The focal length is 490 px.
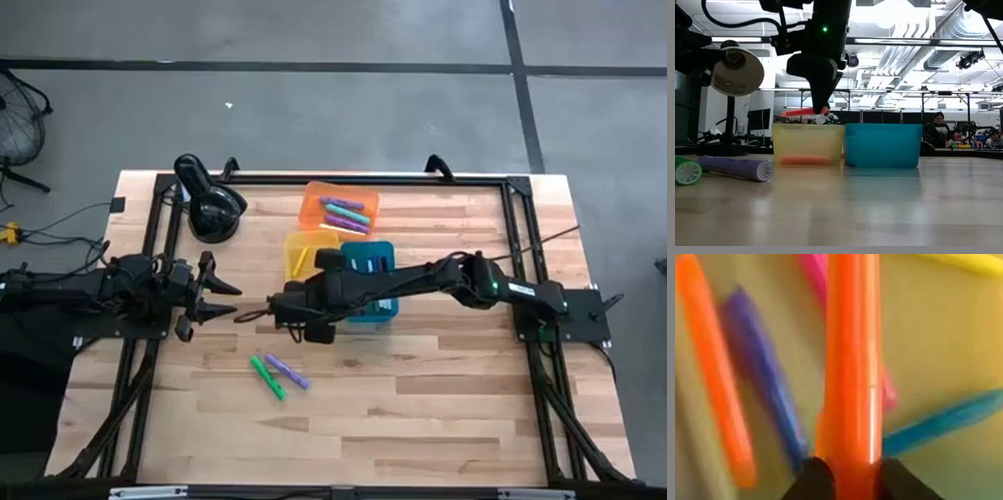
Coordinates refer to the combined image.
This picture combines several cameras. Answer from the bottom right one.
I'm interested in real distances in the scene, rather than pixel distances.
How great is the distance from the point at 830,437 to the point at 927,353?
0.145 meters

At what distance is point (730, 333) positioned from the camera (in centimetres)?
18.8

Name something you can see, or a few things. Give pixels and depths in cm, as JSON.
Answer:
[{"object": "orange marker", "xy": [854, 350], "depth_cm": 9.8}]

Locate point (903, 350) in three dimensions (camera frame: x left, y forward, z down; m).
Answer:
(-0.029, 0.227, -0.012)

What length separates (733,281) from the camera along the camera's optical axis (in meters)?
0.186

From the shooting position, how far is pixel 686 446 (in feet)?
0.600

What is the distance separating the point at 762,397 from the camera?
196 millimetres

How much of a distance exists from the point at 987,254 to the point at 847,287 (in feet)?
0.535

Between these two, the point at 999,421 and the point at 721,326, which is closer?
the point at 721,326

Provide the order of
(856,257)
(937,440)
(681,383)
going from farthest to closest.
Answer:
(937,440)
(681,383)
(856,257)

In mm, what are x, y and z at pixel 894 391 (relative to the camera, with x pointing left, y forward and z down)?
(-24, 225, 7)

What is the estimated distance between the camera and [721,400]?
0.184 meters

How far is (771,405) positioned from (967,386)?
0.337 feet

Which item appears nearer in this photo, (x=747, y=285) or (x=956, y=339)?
(x=747, y=285)

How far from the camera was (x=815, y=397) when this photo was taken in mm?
207

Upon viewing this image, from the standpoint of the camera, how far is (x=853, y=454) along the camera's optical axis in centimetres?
9.5

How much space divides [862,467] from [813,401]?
0.112 meters

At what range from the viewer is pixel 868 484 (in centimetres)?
9.6
